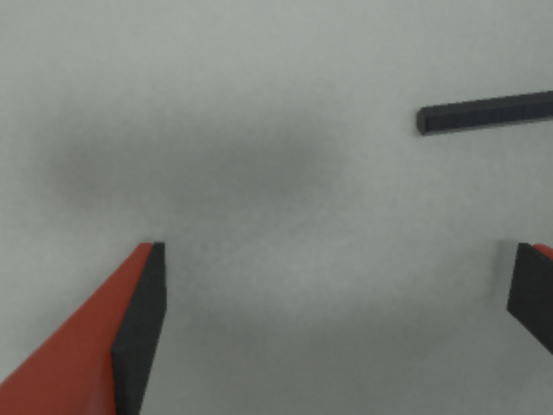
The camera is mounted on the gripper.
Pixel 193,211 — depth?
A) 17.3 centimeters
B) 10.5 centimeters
B
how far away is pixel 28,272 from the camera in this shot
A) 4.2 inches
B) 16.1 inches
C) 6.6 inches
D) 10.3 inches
A
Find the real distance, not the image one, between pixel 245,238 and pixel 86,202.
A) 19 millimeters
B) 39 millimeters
B
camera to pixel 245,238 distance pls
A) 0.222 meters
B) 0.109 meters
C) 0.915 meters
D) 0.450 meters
B
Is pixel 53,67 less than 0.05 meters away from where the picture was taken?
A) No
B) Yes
A
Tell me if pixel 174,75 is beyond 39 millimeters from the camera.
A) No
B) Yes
B
